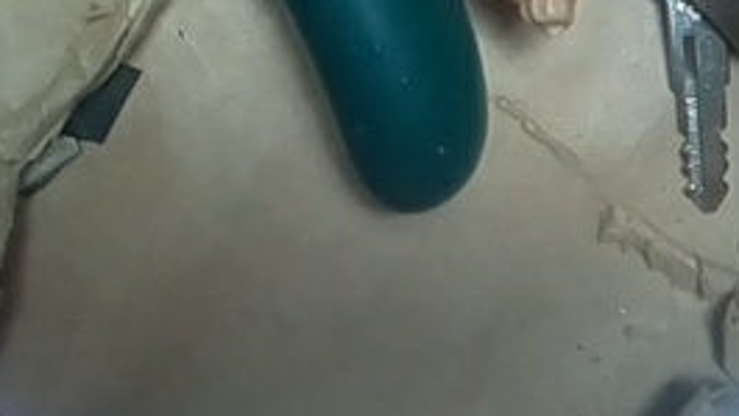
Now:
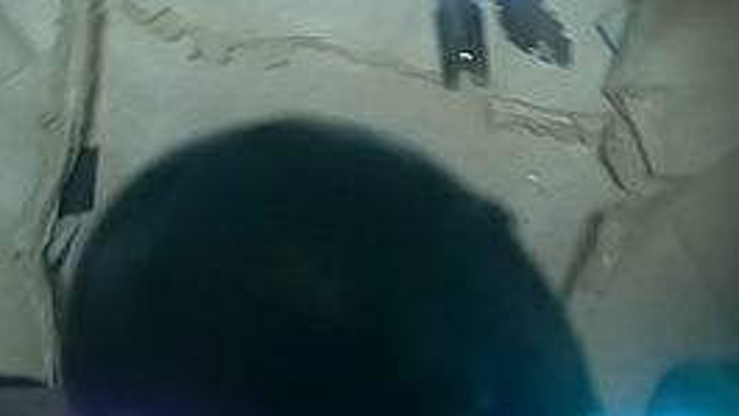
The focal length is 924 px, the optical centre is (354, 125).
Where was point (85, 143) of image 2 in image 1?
[129, 59]
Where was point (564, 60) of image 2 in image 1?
[714, 194]
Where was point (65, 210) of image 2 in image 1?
[70, 130]
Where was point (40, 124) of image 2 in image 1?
[86, 15]
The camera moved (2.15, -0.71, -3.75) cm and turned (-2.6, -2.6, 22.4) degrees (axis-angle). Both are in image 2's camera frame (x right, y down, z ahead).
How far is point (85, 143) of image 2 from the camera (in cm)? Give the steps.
Same point in image 1: (129, 59)
Lens distortion: small
With the camera's turn undone = (129, 59) rotated by (2.6, 2.6, -22.4) degrees = (155, 101)
Shift in x = 155 - 85 = 70 px
Pixels from centre = 155 - 354 = -199 px
Depth = (focal length * move right - pixels from centre * move ahead) / shift = (924 * 2.15 - (-199) * (-3.75)) / 70 = (1986.6 - 746.25) / 70 = 1240.35 / 70 = 17.7 cm
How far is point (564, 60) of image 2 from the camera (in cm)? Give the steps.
Same point in image 1: (714, 194)
Lens distortion: small
With the camera's turn undone = (714, 194) rotated by (2.6, 2.6, -22.4) degrees = (754, 1)
Shift in x = 754 - 564 = 190 px
Pixels from centre = 754 - 354 = 400 px
Depth = (focal length * move right - pixels from centre * move ahead) / shift = (924 * 2.15 - 400 * (-3.75)) / 190 = (1986.6 - (-1500)) / 190 = 3486.6 / 190 = 18.4 cm
